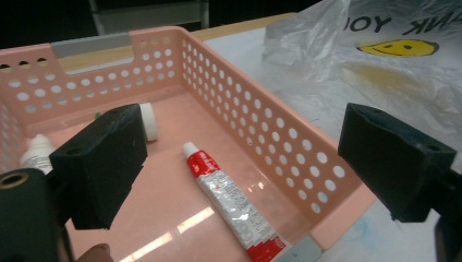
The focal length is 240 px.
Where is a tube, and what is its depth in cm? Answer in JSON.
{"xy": [264, 243], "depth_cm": 18.1}
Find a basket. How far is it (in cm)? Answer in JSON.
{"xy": [217, 111], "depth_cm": 28.3}
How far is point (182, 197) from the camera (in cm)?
21.5
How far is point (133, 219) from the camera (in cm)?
19.7
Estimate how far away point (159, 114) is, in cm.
29.9
